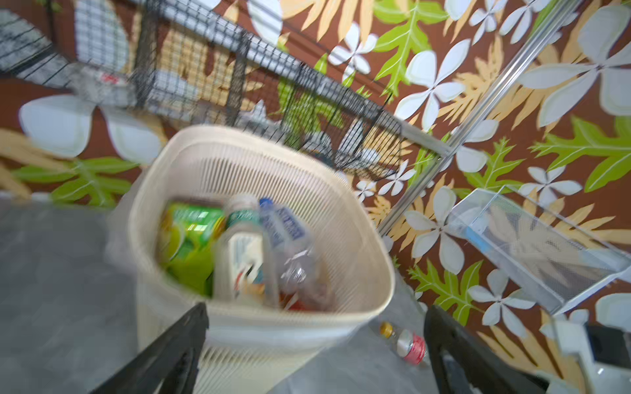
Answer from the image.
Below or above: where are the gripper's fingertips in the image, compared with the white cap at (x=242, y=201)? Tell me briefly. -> The gripper's fingertips appear below the white cap at (x=242, y=201) in the image.
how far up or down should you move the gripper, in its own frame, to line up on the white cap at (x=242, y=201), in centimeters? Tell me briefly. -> Shift 4.5 cm down.
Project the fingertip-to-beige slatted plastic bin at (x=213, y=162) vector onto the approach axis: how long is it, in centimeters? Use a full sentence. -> The forward offset of the beige slatted plastic bin at (x=213, y=162) from the gripper's fingertips along the gripper's pointing direction is 23.7 cm.
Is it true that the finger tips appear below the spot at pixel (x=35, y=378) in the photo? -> No.
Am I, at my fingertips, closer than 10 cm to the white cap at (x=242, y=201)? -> No.
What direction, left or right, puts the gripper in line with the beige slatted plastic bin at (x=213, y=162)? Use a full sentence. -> From the hand's current position, the beige slatted plastic bin at (x=213, y=162) is to the left.
